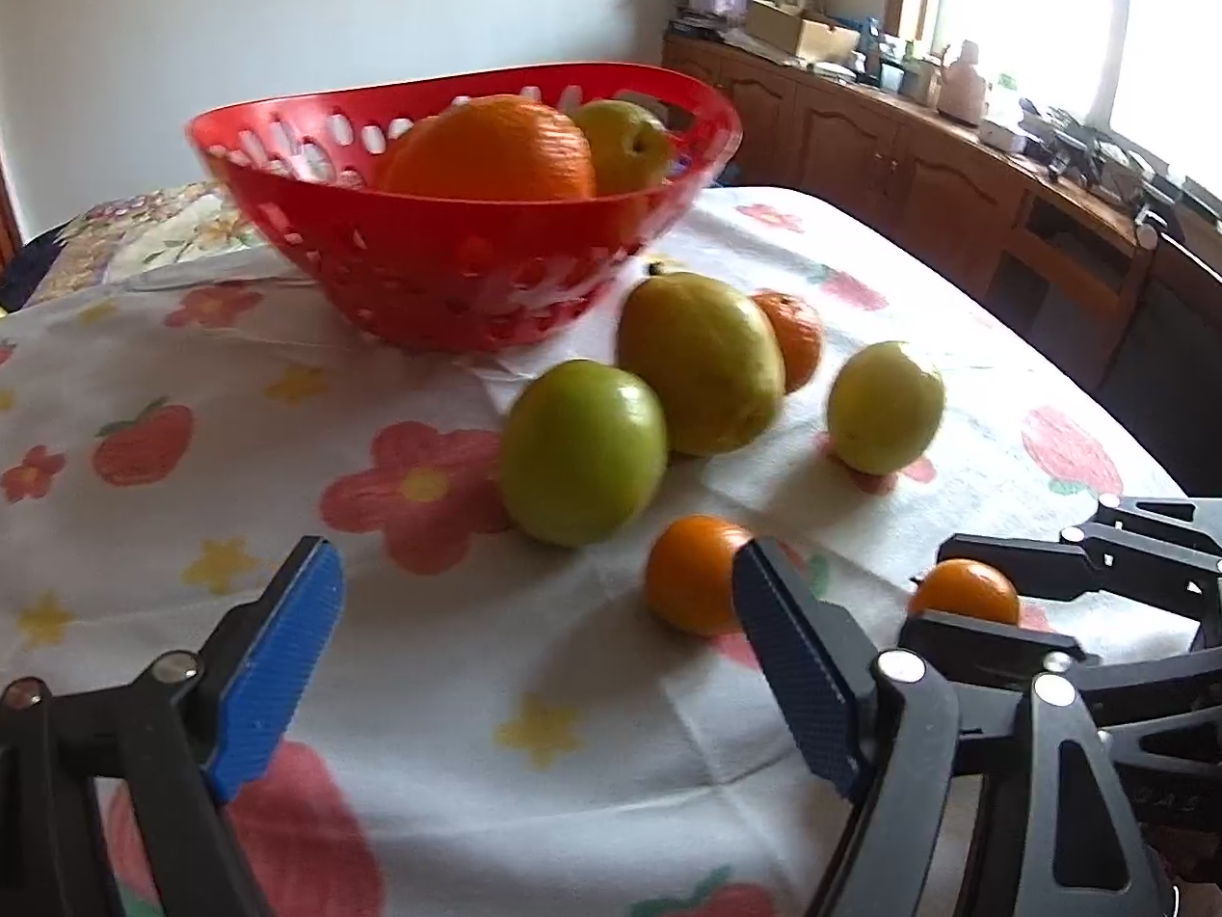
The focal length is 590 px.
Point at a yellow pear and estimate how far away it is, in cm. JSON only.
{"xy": [699, 365], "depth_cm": 17.6}
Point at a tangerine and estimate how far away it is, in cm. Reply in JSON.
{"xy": [793, 337], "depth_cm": 21.7}
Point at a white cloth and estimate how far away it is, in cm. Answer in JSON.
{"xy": [451, 713], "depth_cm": 13.4}
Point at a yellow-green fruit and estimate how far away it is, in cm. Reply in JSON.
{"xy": [624, 144], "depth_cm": 24.3}
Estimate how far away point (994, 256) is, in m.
1.002
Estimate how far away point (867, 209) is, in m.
1.340
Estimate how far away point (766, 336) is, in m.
0.184
